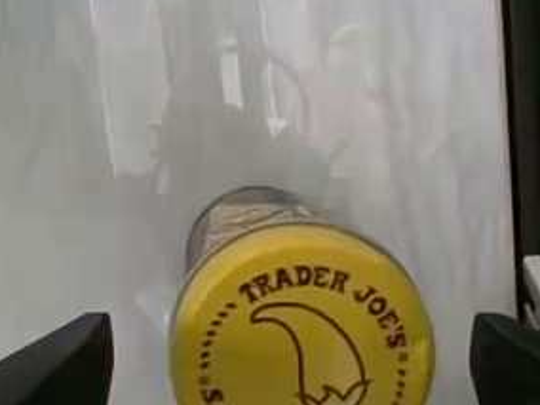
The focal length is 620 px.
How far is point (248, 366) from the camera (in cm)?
10.6
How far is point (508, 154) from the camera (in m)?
0.23
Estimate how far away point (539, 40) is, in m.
0.22
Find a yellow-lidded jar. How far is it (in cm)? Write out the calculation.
Position in the image: (303, 327)
Opposite edges: (176, 316), (432, 369)
Span in pixels = sqrt((432 - 176)^2 + (369 - 316)^2) = 261 px
Real span: about 4.6 cm
Distance from the camera = focal length * real span / span in pixels = 620 * 4.6 / 261 = 10.9 cm
